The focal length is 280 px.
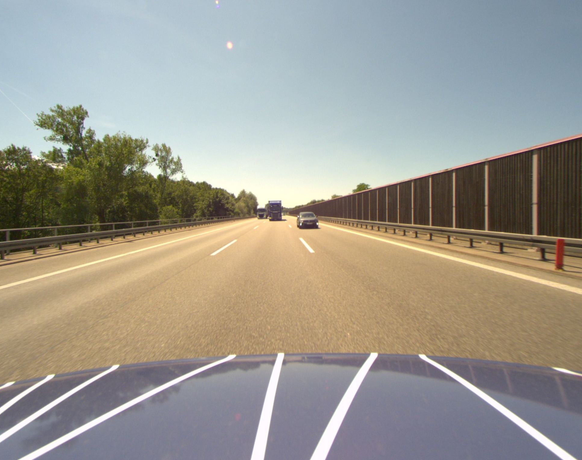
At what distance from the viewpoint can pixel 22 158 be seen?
57.2 metres

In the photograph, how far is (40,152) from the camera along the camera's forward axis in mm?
60142

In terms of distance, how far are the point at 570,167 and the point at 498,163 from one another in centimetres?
258

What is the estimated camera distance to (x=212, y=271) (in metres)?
8.09

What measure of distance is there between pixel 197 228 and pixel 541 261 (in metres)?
29.1

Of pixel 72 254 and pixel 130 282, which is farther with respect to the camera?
pixel 72 254

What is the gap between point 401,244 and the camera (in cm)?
1317

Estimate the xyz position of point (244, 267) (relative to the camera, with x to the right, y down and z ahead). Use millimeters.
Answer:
(-1465, 1138, 8526)

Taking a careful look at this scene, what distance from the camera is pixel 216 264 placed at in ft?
29.6

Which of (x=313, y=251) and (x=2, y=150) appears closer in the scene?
(x=313, y=251)

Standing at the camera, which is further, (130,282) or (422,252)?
(422,252)

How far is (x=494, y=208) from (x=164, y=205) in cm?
7973

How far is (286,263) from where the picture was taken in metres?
9.04

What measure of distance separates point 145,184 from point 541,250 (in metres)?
72.7

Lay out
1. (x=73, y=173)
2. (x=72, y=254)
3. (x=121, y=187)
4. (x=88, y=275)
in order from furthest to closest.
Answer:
(x=121, y=187)
(x=73, y=173)
(x=72, y=254)
(x=88, y=275)

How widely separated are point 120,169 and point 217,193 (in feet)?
85.3

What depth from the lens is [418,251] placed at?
11.0 metres

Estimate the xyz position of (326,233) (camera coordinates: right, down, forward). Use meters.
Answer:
(2.62, 0.20, 21.03)

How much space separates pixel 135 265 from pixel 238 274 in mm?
4406

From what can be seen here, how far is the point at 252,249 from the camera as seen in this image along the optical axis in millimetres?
12817

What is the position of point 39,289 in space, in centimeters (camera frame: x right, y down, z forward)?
(-610, 142, 650)

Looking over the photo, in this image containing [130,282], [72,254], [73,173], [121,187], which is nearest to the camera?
[130,282]

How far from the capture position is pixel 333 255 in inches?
413
